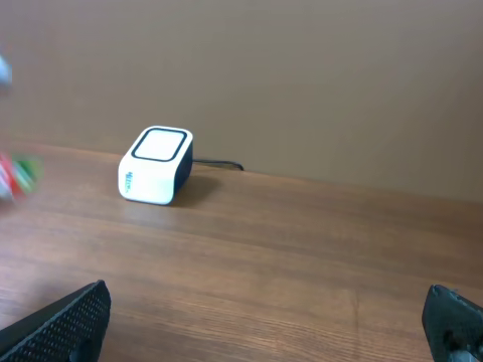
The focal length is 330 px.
After a 20 cm push forward along its pointing axis, is the end effector still shy of the white scanner box at pixel (154,169)?
[A] Yes
[B] No
A
Give the horizontal offset in the image from the fingertips to the white scanner box at pixel (154,169).
[A] 16.9 cm left
[B] 16.9 cm right
A
